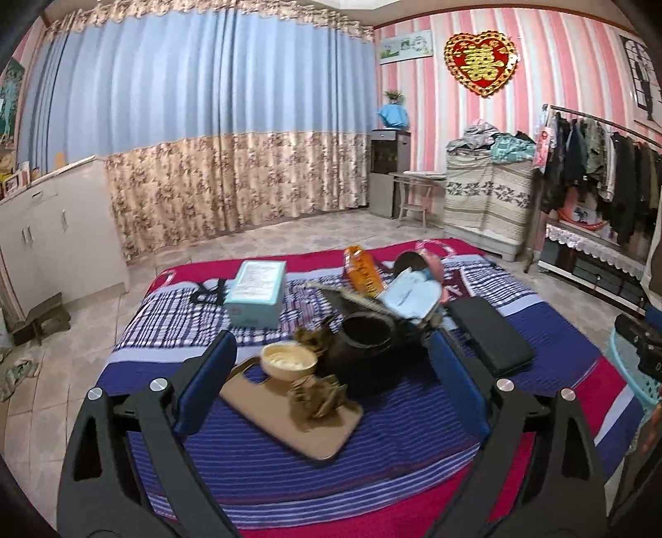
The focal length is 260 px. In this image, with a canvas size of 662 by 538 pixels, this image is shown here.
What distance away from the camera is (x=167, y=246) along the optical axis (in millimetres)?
1959

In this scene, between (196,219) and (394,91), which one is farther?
(394,91)

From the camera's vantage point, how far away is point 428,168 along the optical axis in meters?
2.579

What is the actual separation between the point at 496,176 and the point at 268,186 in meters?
2.067

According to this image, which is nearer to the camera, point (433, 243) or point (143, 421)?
point (143, 421)

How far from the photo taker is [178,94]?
151.6 centimetres

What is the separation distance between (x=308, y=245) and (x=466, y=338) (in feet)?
5.927

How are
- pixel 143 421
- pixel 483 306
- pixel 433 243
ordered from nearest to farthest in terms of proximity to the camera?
1. pixel 143 421
2. pixel 483 306
3. pixel 433 243

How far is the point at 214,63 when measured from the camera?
5.150ft

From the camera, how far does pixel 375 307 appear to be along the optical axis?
25.1 centimetres

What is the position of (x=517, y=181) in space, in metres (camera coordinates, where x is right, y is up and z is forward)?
(1.422, 0.630, 1.496)

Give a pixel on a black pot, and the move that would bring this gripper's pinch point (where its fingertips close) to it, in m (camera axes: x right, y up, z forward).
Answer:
(366, 335), offset (0.036, -0.037, 0.115)

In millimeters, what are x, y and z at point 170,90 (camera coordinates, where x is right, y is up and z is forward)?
(-1344, 1455, 1451)

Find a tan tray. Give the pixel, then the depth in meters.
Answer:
(273, 410), 0.222 meters

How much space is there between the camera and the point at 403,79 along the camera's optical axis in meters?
2.371

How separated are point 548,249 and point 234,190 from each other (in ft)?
9.107

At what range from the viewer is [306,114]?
2.315m

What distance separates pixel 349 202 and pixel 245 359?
2881 millimetres

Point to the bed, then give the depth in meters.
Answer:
(414,418), 0.207 meters

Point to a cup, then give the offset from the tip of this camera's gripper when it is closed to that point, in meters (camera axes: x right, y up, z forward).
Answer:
(289, 360), offset (-0.046, -0.071, 0.132)

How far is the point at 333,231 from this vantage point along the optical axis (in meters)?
2.382
